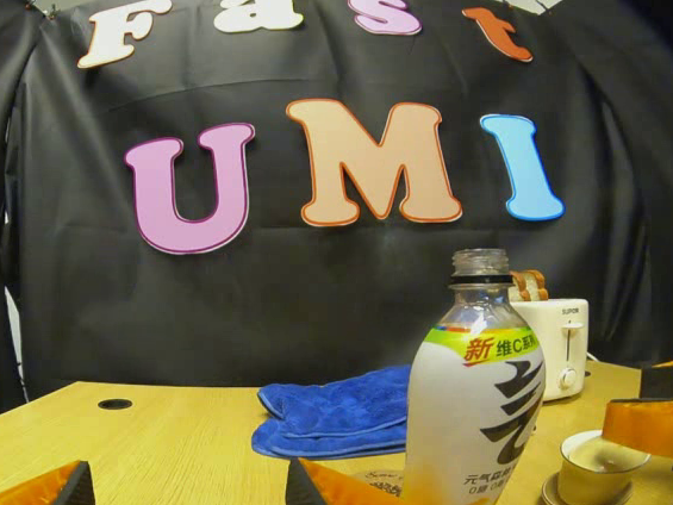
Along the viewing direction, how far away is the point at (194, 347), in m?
~0.698m.
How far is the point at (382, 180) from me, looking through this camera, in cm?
~80.5cm.
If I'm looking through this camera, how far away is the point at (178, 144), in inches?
~29.8in.
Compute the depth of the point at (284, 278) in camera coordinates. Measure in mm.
~747mm.
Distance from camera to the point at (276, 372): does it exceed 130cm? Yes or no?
No.
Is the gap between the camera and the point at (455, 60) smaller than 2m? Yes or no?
Yes.
